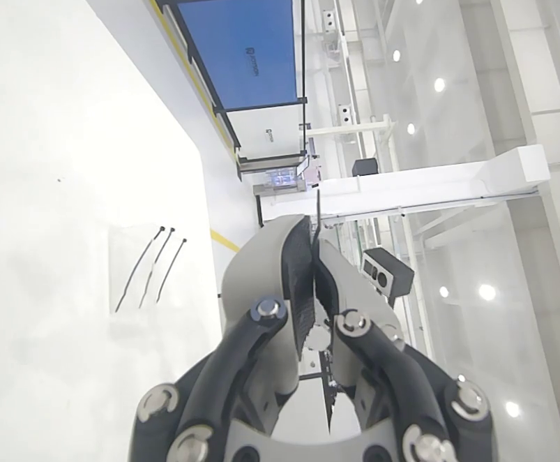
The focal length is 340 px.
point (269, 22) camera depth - 6.5 feet.
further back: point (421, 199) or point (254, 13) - Point (421, 199).
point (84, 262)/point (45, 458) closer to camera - Point (45, 458).
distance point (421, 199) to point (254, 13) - 6.4 feet.
